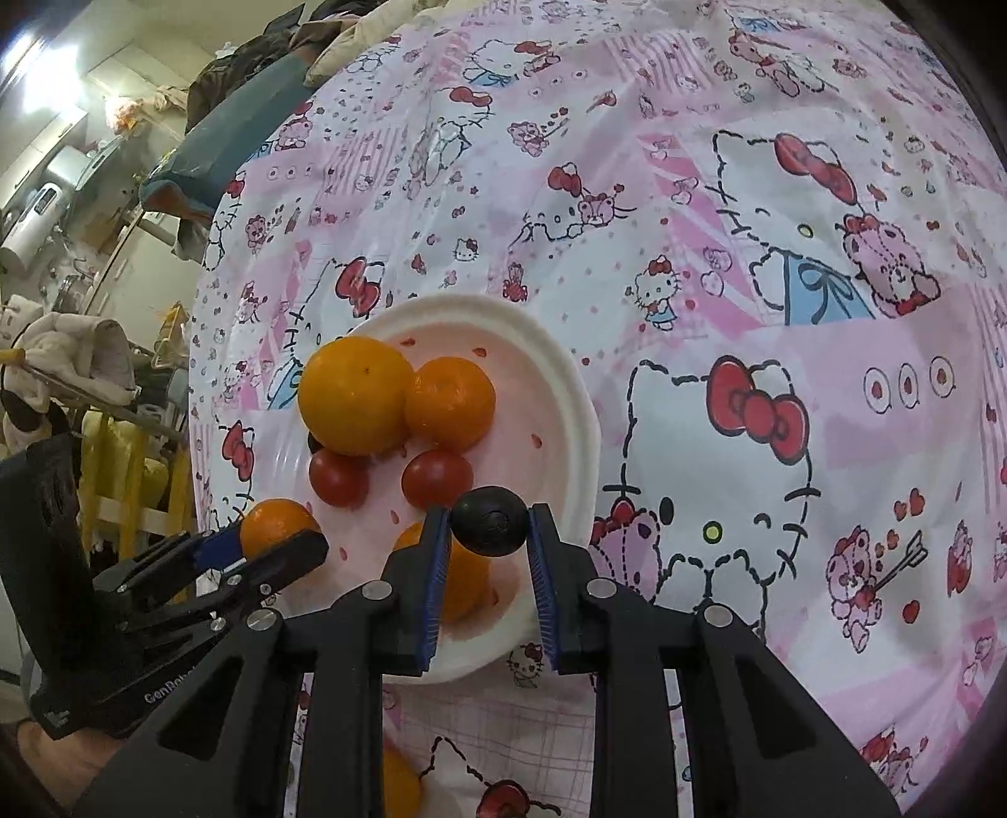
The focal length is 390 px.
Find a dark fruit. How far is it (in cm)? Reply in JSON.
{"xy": [490, 521], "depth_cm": 11.5}
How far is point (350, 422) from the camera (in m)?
0.18
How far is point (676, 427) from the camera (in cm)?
13.4
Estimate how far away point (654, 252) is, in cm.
16.2
